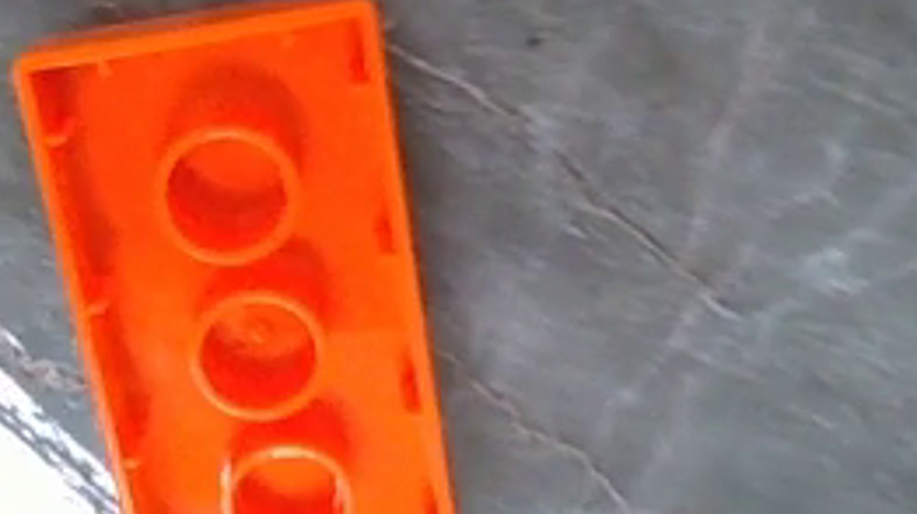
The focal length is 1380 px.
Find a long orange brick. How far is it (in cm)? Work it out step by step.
Location: (246, 382)
Edges: (87, 363), (425, 302)
Span in pixels = √((425 − 87)² + (363 − 302)²) = 343 px
Real span ≈ 3.2 cm
Distance = focal length × real span / span in pixels = 1380 × 3.2 / 343 = 12.9 cm
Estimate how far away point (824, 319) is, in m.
0.145
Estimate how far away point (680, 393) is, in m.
0.147
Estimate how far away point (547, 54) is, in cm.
13.4
